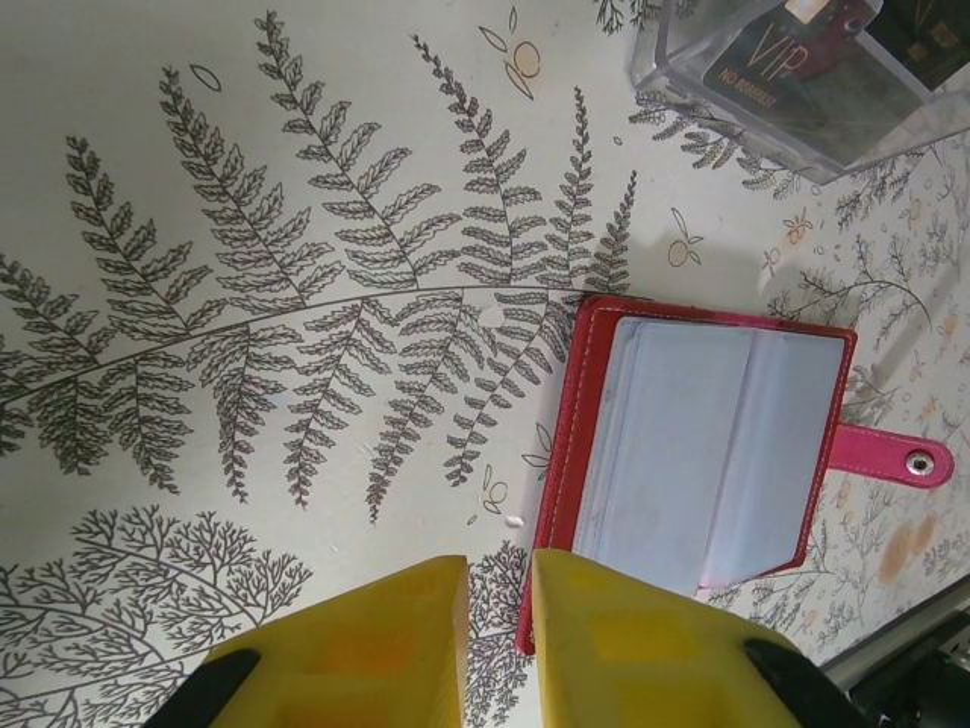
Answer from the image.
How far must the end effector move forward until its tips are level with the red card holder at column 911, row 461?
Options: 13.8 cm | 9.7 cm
13.8 cm

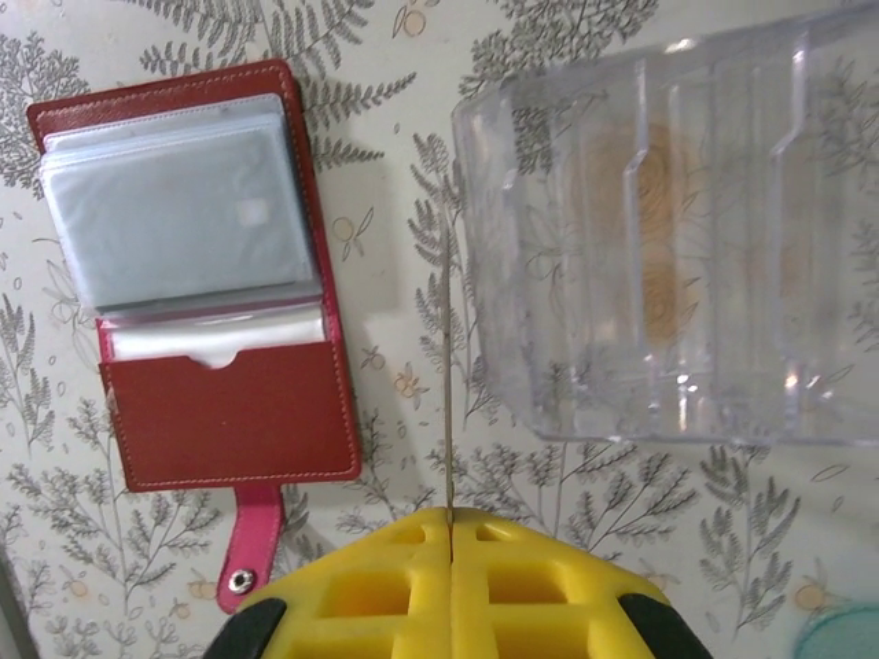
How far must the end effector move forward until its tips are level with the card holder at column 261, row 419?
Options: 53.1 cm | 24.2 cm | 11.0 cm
11.0 cm

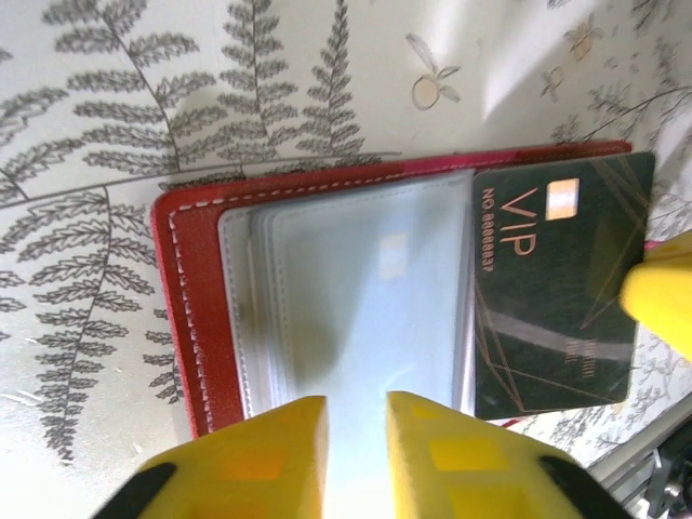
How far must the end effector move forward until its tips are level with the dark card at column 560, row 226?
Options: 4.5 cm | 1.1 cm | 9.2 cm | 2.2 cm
4.5 cm

